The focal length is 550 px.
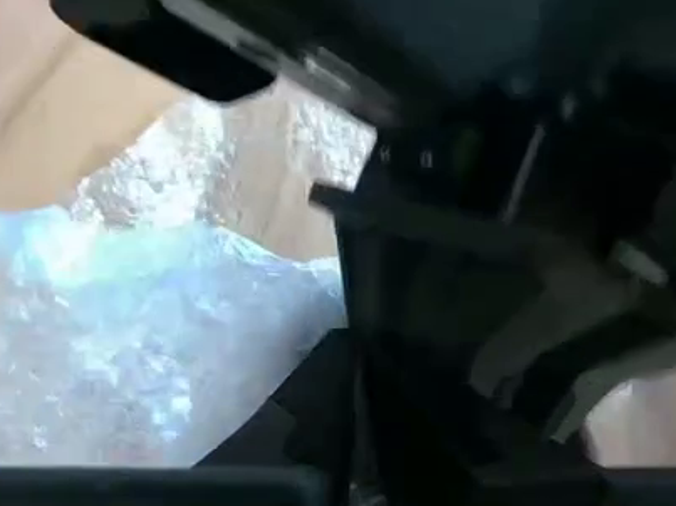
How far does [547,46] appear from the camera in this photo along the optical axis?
67mm

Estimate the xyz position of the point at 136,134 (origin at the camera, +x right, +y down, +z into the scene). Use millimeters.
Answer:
(-85, -50, 230)

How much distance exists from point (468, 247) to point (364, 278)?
0.074 ft

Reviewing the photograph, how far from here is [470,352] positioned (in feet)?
0.289

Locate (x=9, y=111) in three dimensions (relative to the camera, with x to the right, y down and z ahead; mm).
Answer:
(-133, -57, 217)

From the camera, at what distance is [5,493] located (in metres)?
0.034

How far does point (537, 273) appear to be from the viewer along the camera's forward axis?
84mm

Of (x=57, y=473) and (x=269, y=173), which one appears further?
(x=269, y=173)

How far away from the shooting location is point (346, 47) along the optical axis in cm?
7.3

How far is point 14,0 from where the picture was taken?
0.240 meters

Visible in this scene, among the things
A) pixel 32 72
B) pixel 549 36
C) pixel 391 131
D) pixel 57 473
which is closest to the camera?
pixel 57 473

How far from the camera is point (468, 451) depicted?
6.1cm

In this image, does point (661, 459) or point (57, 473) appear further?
point (661, 459)

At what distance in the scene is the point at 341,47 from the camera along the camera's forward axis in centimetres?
7.4

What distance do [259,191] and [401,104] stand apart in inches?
6.25

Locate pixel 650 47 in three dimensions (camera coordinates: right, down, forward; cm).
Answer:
(3.5, -2.3, 6.3)

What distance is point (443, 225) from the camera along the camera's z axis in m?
0.083

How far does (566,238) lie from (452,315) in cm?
2.1

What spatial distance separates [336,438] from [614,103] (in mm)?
53

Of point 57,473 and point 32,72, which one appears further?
point 32,72

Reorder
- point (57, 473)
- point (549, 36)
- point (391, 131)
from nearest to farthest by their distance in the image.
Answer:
point (57, 473), point (549, 36), point (391, 131)

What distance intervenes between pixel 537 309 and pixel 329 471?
1.89 inches

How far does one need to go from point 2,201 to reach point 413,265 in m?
0.179
